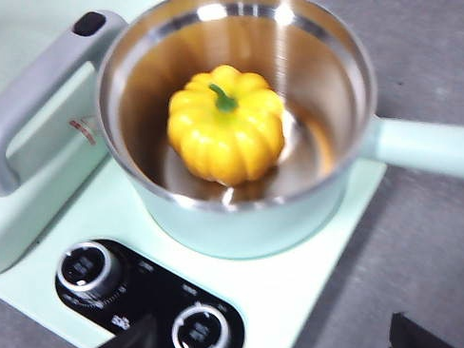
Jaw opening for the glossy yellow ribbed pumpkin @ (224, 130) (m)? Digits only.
0.075

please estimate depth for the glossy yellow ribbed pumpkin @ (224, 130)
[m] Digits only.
0.275

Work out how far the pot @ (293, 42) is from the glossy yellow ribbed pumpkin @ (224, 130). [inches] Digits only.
2.9

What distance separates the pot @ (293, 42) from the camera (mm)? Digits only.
279

